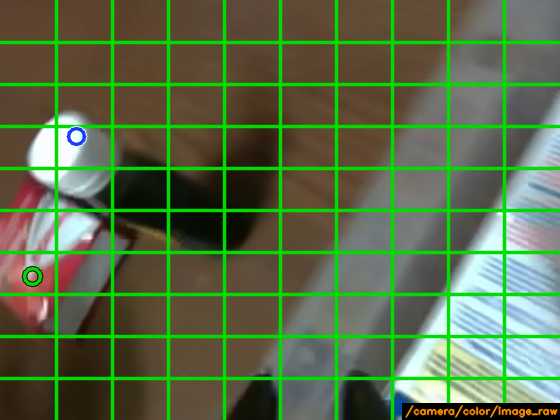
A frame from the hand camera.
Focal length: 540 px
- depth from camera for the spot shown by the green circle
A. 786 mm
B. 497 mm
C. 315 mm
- C
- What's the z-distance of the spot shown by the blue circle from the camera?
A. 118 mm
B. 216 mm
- B
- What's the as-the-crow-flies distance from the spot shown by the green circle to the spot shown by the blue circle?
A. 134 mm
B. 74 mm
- A
